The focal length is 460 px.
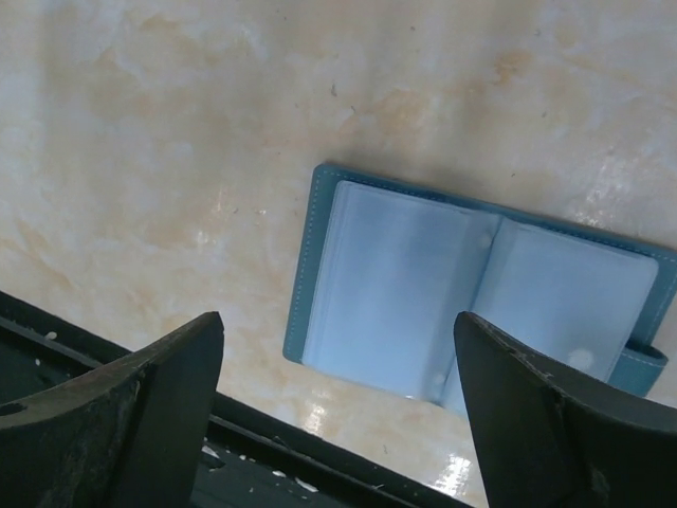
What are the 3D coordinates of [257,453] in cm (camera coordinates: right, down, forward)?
(-4.9, 12.0, 27.5)

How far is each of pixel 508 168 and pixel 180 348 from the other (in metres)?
0.147

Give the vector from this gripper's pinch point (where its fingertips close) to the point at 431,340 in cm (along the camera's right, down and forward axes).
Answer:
(4.2, 1.8, 5.9)

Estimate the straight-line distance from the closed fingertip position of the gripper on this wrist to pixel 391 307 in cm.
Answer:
6.4

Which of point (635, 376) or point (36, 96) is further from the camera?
point (36, 96)

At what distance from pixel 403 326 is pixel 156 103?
0.520 ft

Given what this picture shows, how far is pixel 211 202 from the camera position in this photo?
0.755 ft

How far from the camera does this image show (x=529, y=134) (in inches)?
7.22

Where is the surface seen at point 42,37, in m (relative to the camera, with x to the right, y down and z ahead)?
(-0.145, -0.106, 0.227)

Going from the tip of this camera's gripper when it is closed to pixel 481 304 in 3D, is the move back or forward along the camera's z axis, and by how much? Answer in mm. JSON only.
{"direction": "forward", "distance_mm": 46}

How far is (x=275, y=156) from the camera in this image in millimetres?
214

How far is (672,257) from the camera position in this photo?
0.177 metres

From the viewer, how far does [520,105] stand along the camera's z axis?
0.181m

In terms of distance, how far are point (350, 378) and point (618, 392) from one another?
151mm

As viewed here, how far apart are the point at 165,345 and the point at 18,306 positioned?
0.241m

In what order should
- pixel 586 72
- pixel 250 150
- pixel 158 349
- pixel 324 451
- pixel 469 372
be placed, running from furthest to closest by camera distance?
pixel 324 451
pixel 250 150
pixel 586 72
pixel 469 372
pixel 158 349

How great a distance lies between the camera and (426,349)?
0.210 metres

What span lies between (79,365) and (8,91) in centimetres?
16.4

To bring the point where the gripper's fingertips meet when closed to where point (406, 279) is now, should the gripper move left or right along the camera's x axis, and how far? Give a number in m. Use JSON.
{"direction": "right", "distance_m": 0.030}

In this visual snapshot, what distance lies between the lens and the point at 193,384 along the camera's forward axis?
118 millimetres

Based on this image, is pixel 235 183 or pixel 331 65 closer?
pixel 331 65

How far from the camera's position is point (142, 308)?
0.262m

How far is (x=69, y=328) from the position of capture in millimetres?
284

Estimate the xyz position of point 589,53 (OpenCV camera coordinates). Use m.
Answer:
(0.095, -0.076, 0.169)

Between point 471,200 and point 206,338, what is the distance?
12.4 cm

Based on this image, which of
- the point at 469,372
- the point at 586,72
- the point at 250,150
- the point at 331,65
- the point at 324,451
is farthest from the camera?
the point at 324,451

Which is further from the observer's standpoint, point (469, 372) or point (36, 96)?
point (36, 96)
